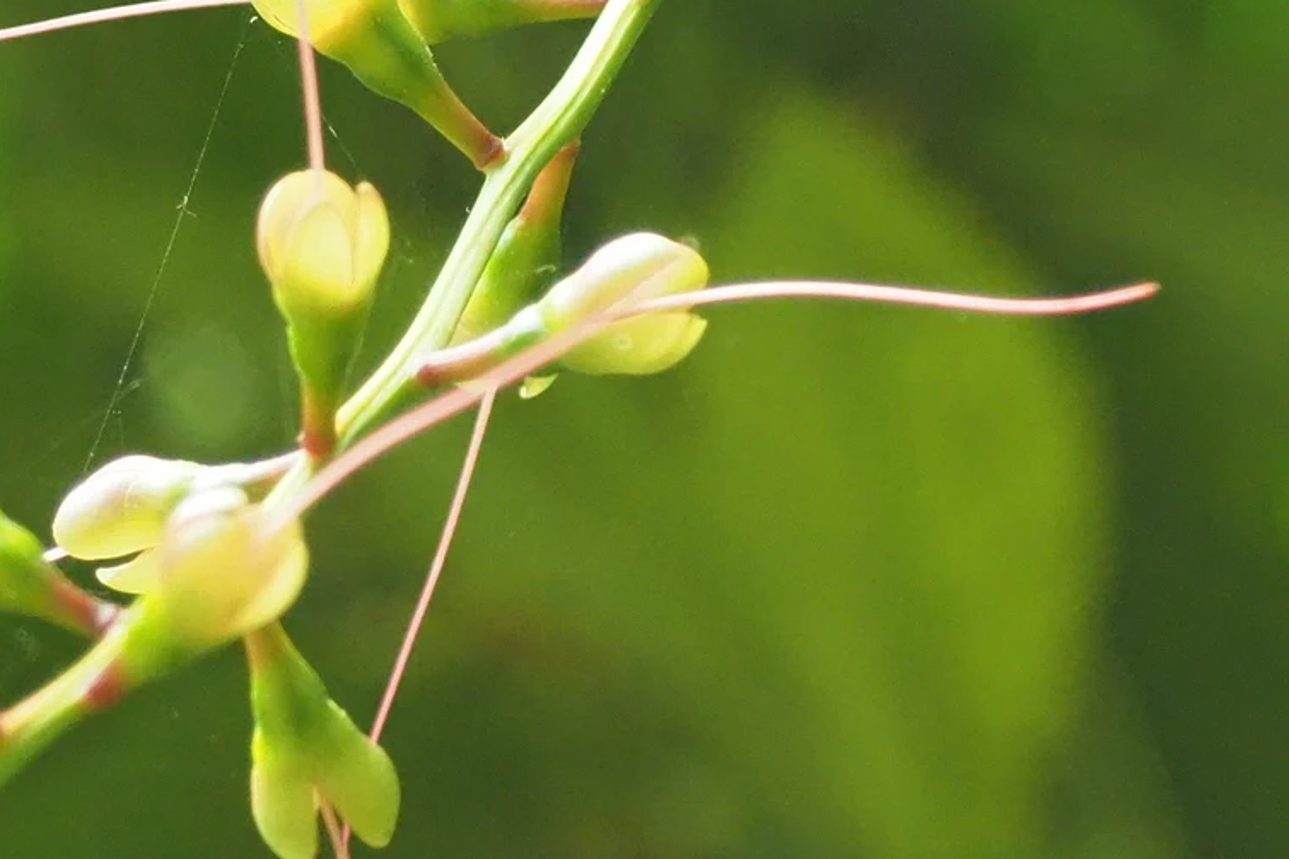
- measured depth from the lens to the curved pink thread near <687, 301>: 159 mm
